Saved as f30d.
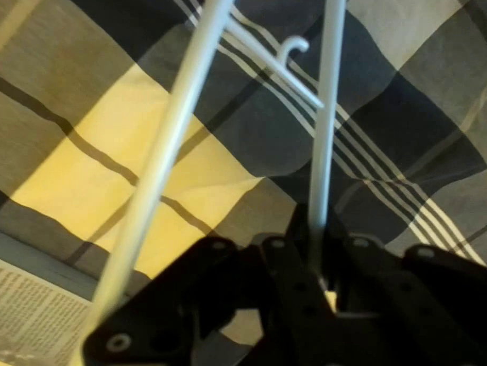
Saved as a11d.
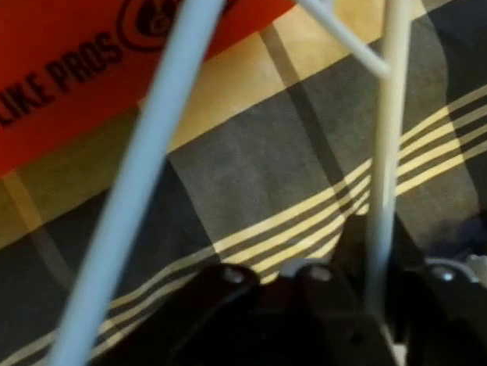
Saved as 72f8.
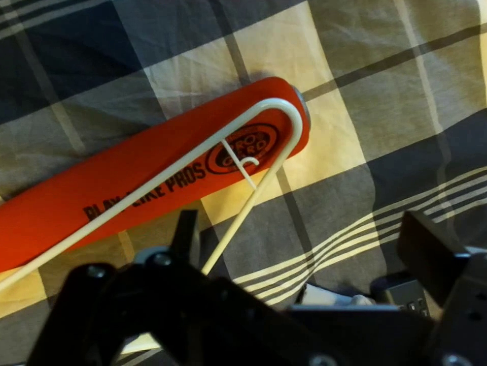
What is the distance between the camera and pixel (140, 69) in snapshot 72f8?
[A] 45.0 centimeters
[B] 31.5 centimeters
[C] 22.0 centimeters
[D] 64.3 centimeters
B
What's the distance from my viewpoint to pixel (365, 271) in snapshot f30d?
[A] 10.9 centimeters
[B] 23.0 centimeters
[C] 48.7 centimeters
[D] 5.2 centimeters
A
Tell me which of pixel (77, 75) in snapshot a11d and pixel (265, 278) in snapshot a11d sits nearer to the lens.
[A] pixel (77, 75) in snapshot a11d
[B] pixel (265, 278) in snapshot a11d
A
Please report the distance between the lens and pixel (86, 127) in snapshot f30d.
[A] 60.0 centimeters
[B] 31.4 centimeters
B
